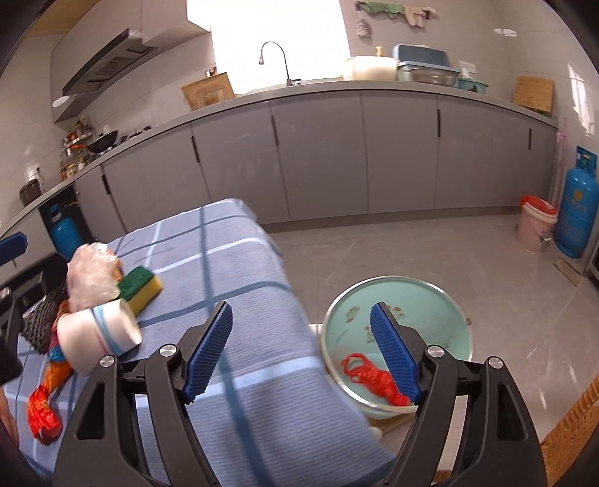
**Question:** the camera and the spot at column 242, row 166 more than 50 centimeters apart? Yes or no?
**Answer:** yes

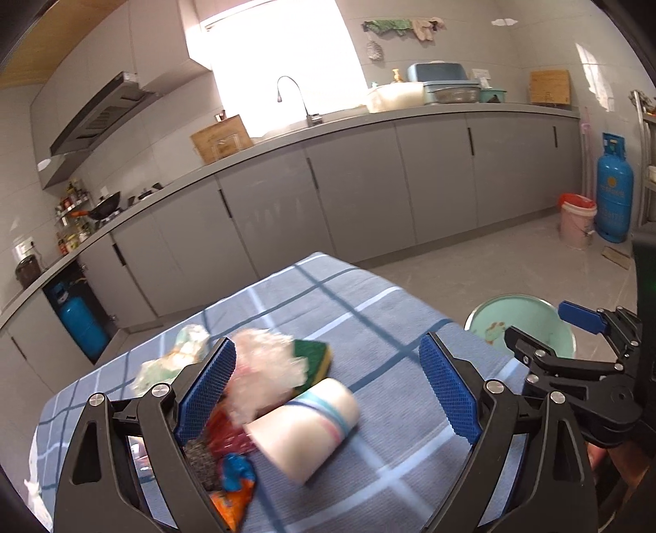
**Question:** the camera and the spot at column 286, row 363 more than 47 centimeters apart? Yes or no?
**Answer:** no

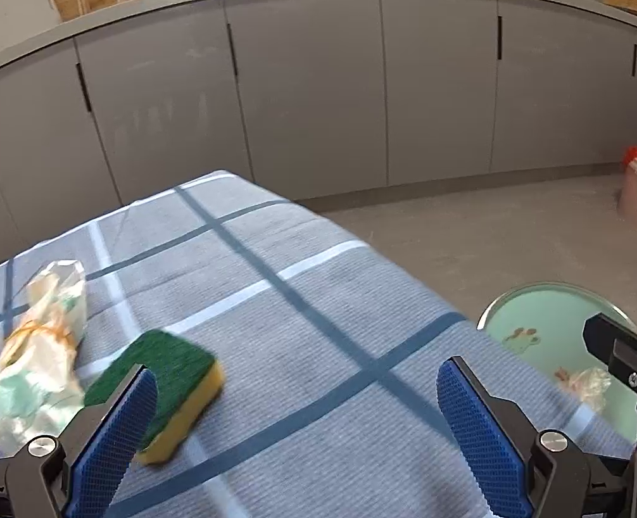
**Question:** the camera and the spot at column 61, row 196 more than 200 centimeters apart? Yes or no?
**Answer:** no

